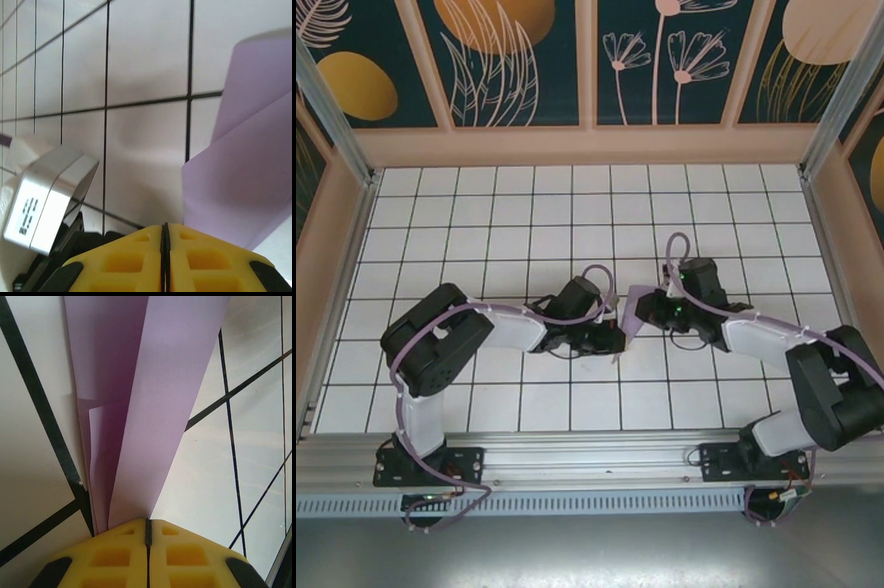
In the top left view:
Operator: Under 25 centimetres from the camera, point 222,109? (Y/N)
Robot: Y.
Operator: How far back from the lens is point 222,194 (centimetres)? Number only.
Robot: 13.8
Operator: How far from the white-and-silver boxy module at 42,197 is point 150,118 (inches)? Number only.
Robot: 4.0
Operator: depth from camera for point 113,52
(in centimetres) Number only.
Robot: 22.2
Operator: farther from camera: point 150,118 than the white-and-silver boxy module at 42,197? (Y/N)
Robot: Y.
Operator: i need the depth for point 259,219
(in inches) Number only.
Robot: 4.8
